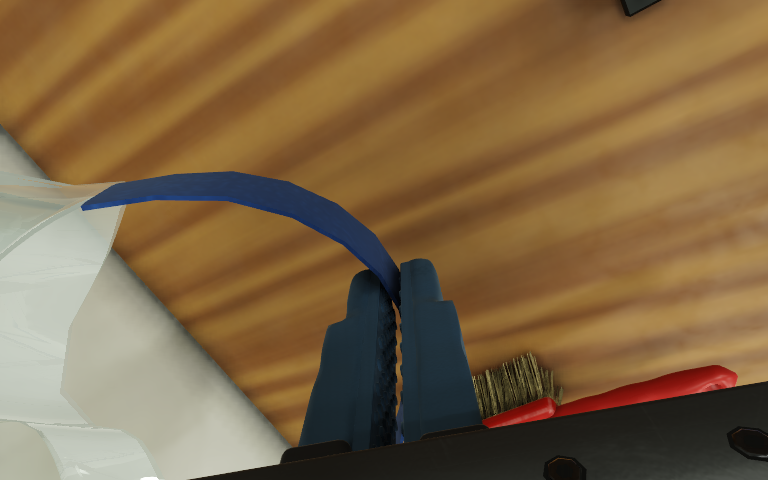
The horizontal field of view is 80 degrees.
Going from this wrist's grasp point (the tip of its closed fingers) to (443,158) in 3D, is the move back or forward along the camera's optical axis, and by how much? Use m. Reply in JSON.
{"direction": "forward", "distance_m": 0.184}

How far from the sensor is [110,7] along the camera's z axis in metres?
0.333

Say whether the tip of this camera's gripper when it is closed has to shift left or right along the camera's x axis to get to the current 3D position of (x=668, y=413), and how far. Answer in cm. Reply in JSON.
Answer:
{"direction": "right", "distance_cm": 3.1}

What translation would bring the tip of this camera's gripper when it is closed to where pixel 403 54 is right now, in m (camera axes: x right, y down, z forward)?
(0.008, -0.141, 0.154)

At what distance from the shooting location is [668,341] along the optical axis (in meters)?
0.372

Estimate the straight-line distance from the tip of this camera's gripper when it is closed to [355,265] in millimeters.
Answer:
252

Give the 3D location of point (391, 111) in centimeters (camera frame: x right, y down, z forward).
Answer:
(0.5, -9.2, 32.7)

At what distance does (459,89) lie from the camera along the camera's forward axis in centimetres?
30.9

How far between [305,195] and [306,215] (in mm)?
13

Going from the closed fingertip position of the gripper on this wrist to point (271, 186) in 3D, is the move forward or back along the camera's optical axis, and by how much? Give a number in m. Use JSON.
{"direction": "back", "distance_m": 0.031}

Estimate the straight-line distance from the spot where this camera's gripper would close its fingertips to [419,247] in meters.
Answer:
0.228

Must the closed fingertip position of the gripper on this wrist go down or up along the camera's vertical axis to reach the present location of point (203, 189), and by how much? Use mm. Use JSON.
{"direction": "up", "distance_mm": 29}

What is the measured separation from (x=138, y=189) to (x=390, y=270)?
72 mm

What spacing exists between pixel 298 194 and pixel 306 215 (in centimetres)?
1.1

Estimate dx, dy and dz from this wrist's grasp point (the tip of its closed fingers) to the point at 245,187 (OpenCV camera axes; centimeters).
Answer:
(-3.9, -3.0, -3.7)

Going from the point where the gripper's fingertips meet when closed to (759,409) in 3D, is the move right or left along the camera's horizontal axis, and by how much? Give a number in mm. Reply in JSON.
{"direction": "right", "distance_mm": 40}

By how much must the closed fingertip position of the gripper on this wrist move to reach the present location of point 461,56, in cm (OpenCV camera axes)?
(4.6, -13.7, 14.7)

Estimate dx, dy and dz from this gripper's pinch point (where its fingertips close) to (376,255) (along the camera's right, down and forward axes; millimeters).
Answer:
(-7, -12, -19)

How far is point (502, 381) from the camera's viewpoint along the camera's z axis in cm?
41.3

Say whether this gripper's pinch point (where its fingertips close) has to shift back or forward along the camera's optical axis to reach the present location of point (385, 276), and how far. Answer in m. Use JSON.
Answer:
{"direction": "back", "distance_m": 0.020}
